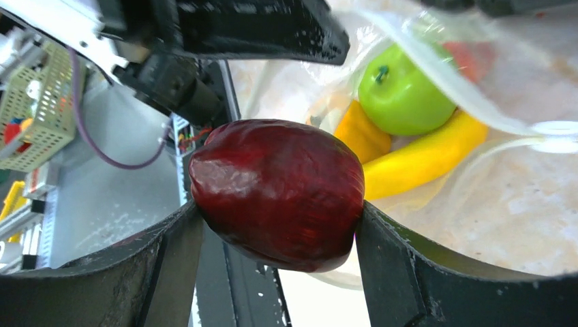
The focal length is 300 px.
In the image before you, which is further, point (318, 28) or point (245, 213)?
point (318, 28)

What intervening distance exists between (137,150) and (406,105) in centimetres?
49.6

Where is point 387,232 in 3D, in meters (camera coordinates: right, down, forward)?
(0.034, 0.023, 0.101)

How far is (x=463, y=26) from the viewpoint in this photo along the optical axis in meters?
0.330

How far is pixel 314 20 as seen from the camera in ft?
0.428

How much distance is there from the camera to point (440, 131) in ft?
0.775

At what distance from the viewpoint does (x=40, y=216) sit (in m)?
0.641

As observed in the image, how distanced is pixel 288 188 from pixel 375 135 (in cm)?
19.4

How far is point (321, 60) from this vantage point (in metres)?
0.145

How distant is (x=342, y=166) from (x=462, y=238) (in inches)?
8.32

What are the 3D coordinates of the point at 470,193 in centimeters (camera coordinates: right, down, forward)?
(17.2, 2.6, 27.6)

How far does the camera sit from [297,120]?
0.400m

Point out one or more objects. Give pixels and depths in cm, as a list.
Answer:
- dark red apple (276, 192): 11.1 cm
- yellow banana (424, 155): 23.6 cm

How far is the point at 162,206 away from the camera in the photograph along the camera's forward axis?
18.28 inches

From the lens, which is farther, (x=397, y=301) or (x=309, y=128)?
(x=309, y=128)

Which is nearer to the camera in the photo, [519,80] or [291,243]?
[291,243]

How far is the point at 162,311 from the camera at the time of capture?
9.1 cm

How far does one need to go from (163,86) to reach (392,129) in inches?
10.94
